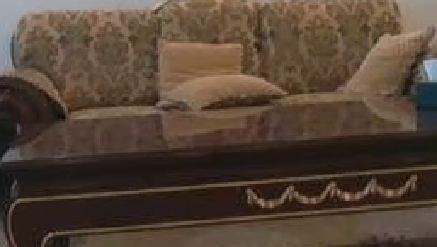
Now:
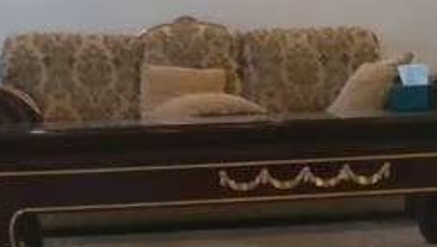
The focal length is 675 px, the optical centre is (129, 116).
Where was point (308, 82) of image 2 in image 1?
[327, 55]
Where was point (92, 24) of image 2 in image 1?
[108, 0]
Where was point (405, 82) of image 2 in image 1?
[431, 77]
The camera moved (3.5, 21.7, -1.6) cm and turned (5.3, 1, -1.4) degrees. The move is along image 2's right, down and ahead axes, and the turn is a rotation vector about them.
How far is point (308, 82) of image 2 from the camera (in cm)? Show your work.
Match in image 1: (327, 55)
Lens distortion: small
Corrected for the turn = (327, 55) rotated by (-5.3, -1, 1.4) degrees = (314, 122)
Parallax in y = 122 − 82 = 40 px
Pixels from centre = 122 − 116 = 6 px
Depth = (focal length × move down − pixels from centre × move ahead) ÷ parallax = (675 × 21.7 − 6 × (-1.6)) ÷ 40 = (14647.5 − (-9.6)) ÷ 40 = 14657.1 ÷ 40 = 366.4 cm
